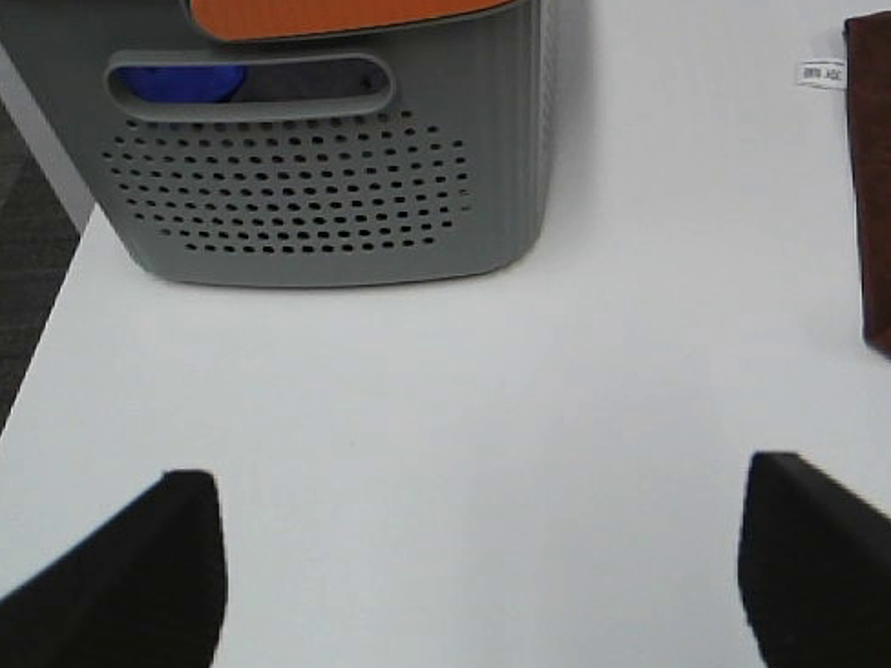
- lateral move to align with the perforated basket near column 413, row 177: 2.3 cm to the left
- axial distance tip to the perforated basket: 30.7 cm
